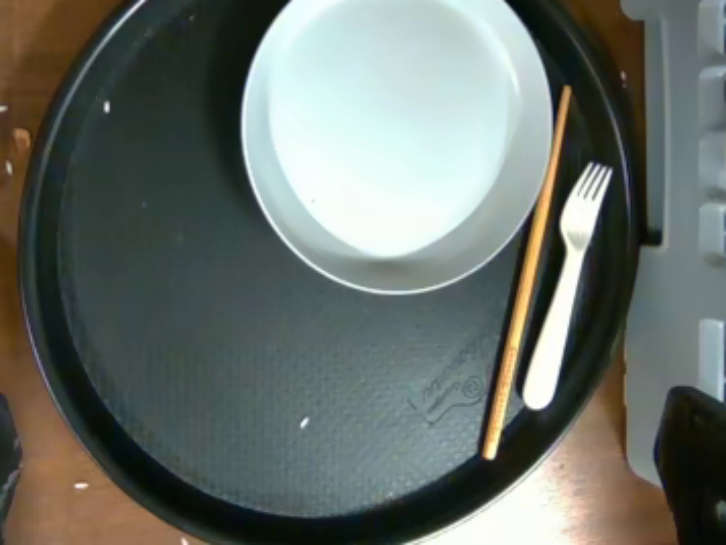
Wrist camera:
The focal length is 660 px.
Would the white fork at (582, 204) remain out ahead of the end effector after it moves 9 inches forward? yes
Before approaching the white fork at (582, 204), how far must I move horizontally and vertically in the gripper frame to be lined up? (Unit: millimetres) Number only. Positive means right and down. [153, 120]
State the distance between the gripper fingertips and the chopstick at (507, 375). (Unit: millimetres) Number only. 346
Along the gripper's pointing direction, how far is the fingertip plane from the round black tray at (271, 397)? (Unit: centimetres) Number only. 21.1
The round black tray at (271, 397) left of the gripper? yes
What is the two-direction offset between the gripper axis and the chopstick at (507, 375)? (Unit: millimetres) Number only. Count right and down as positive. [104, 214]
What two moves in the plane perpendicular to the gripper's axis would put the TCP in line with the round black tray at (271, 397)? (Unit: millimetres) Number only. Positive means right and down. [-40, 194]
